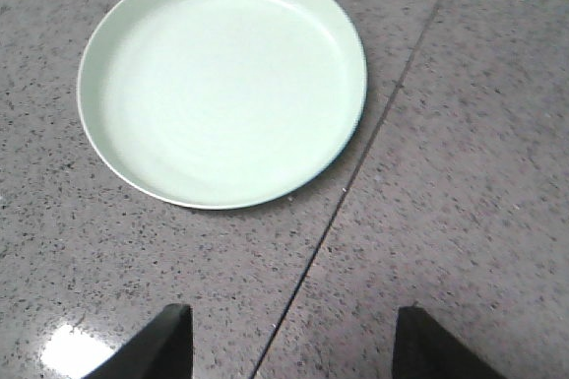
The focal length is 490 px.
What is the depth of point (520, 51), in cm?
34.4
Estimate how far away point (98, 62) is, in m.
0.330
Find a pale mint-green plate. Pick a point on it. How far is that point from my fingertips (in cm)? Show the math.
Where the fingertips would meet: at (296, 340), depth ~ 12.0 cm
Pale mint-green plate: at (220, 102), depth ~ 33.2 cm
Ahead = object depth - fingertip depth = 33.2 - 12.0 = 21.2 cm
Right of the fingertips ~ -5.2 cm
Down from the fingertips ~ -11.0 cm
Straight-line distance = sqrt(ahead**2 + right**2 + down**2) = sqrt(21.2**2 + (-5.2)**2 + (-11.0)**2) = 24.4 cm
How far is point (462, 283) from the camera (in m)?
0.282
